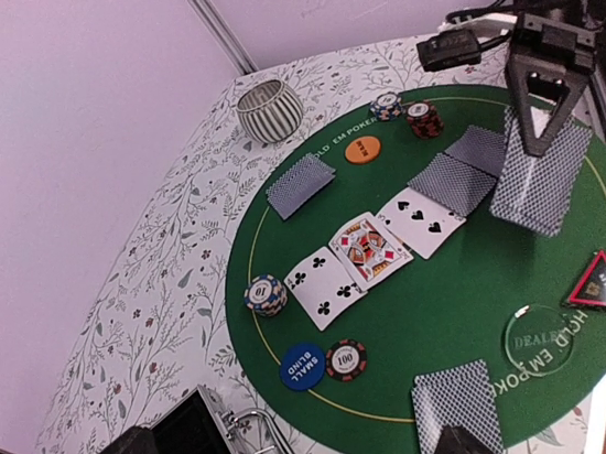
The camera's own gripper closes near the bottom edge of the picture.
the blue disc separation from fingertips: 10 inches.
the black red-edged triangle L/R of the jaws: Right.
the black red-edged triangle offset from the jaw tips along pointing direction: 6 inches.
